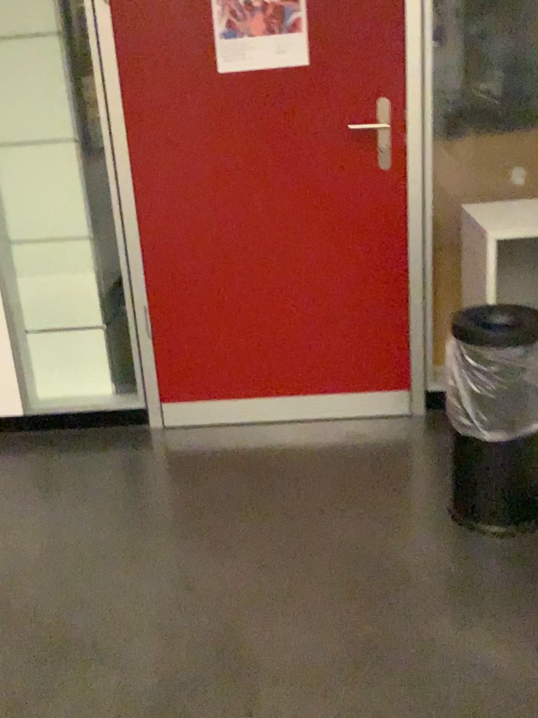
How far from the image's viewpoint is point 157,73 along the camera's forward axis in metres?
2.77

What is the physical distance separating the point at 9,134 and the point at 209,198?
750 mm

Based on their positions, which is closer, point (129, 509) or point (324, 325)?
point (129, 509)

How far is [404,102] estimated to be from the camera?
277 centimetres

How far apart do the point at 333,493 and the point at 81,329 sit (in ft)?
3.85

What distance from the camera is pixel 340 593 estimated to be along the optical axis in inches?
87.3

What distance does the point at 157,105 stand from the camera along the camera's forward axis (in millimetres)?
2807

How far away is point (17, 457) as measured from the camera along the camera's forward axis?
3.08 meters

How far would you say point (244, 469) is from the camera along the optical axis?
2.89 m

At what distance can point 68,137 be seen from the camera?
297cm

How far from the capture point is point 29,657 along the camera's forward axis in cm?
207

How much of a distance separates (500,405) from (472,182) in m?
1.02

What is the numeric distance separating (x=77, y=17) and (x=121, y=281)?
0.92m

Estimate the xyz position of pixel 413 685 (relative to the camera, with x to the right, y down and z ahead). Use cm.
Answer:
(31, 71, 190)

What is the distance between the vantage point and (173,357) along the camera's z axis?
3.13 metres

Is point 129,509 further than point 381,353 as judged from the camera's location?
No

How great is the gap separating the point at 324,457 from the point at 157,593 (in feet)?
2.84

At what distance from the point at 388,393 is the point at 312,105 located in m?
1.07

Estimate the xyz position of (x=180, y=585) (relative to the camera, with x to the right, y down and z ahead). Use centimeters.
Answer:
(-23, 60, 230)

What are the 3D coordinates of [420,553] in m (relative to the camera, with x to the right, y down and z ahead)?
(0.41, 0.53, 2.36)
